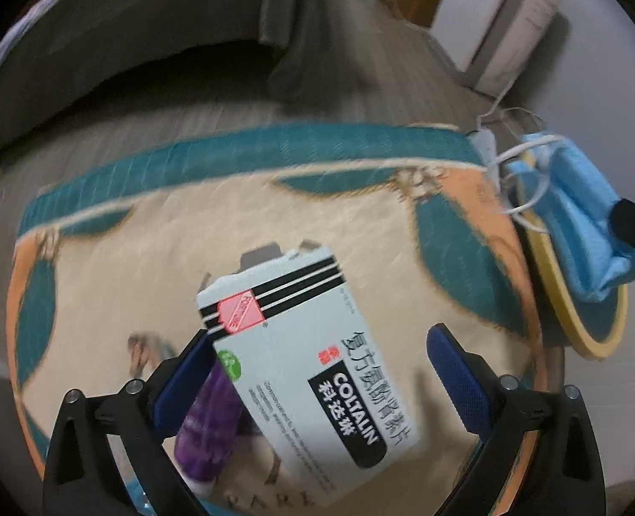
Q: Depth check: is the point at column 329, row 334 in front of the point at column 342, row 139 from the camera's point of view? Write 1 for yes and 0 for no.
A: 1
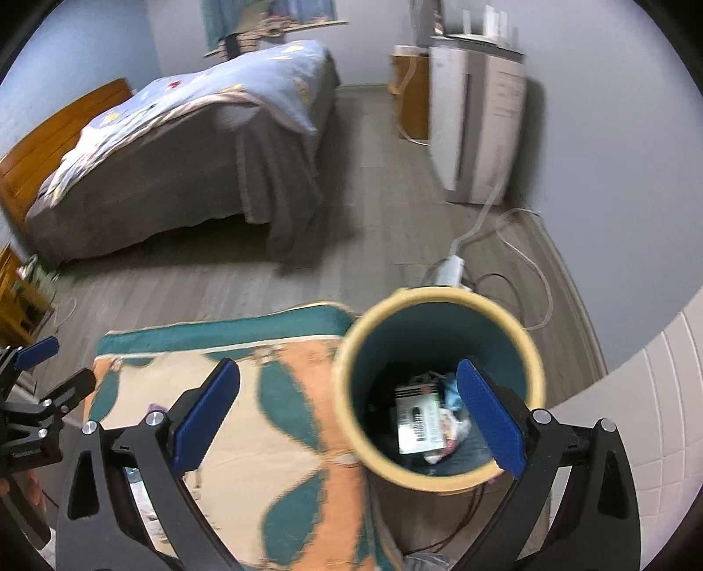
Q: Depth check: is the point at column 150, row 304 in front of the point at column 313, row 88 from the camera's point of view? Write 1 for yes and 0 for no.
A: 1
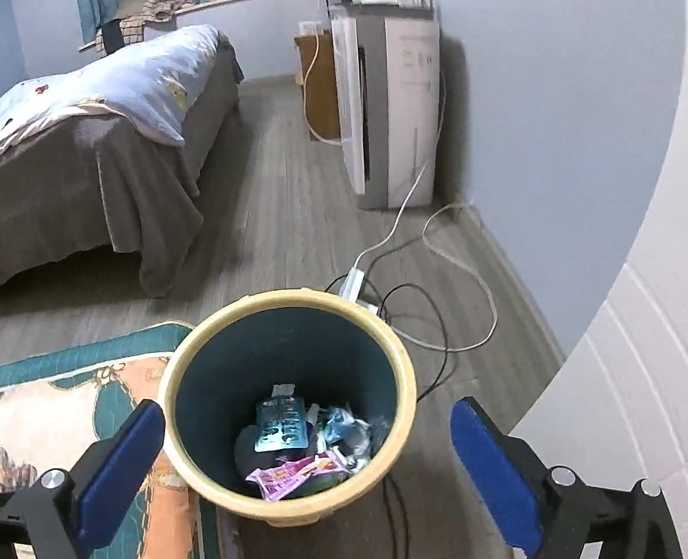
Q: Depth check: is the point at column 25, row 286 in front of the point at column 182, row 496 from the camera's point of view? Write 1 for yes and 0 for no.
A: 0
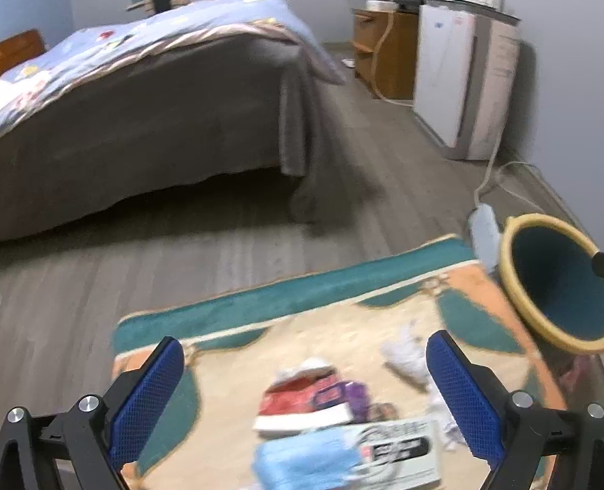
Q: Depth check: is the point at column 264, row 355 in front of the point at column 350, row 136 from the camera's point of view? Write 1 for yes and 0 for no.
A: 1
